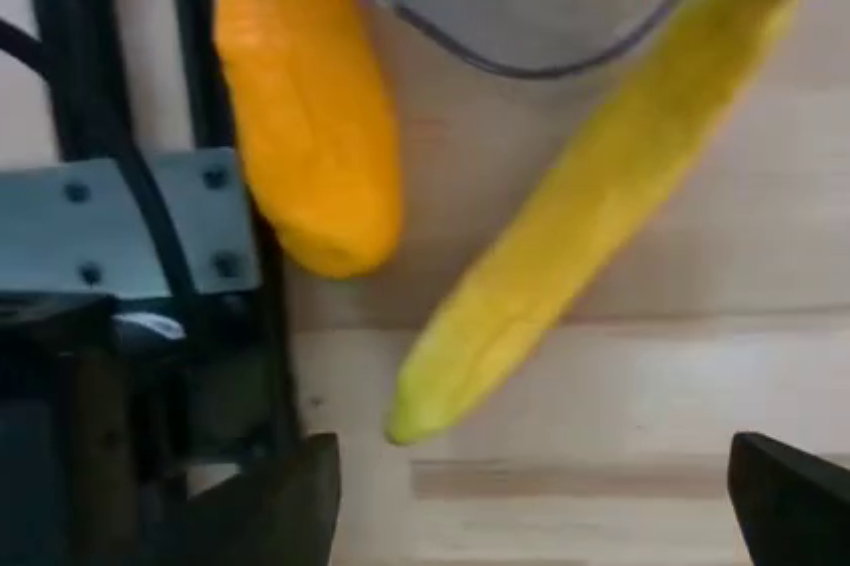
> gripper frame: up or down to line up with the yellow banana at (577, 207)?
You'd move up.
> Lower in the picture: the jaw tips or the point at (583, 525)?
In the picture, the point at (583, 525) appears lower than the jaw tips.
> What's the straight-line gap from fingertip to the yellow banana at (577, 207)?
125 millimeters in a straight line.
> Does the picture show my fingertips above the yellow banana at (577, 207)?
No.
